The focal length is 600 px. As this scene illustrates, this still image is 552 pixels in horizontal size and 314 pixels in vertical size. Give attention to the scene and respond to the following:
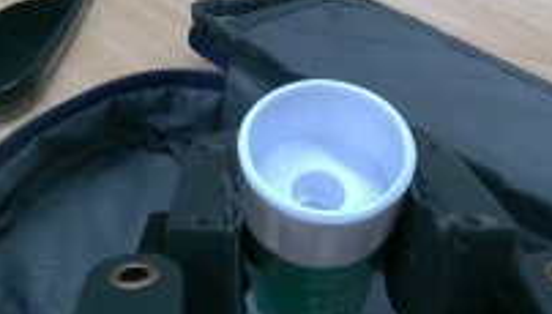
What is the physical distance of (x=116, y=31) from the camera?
28.6cm

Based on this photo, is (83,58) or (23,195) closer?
(23,195)

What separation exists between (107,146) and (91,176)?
0.013m

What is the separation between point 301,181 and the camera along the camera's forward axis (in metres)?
0.101

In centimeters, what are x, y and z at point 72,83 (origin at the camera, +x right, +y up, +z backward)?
(-9.1, 3.3, -26.4)

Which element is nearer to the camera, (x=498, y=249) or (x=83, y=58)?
(x=498, y=249)

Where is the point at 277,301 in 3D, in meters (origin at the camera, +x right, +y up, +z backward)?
(0.000, -0.025, -0.102)

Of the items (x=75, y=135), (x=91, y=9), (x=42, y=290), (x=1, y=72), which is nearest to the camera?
(x=42, y=290)

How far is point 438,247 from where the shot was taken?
0.255ft

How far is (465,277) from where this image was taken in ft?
0.249

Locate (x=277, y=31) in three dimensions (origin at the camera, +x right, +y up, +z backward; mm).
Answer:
(1, 48, -226)

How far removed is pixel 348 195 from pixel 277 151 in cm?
1.4

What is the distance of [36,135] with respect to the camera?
189 millimetres

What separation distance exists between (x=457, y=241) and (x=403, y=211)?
0.016 metres

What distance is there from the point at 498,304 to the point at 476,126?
0.120 meters

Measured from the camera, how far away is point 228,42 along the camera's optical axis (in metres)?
0.210

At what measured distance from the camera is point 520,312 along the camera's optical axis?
69 mm

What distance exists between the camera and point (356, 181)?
10.0 cm

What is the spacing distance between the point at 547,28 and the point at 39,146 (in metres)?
0.228

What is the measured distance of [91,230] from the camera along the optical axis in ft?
0.645

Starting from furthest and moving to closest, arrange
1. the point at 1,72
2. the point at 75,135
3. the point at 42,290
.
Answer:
the point at 1,72
the point at 75,135
the point at 42,290

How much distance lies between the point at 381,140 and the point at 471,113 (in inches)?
4.37
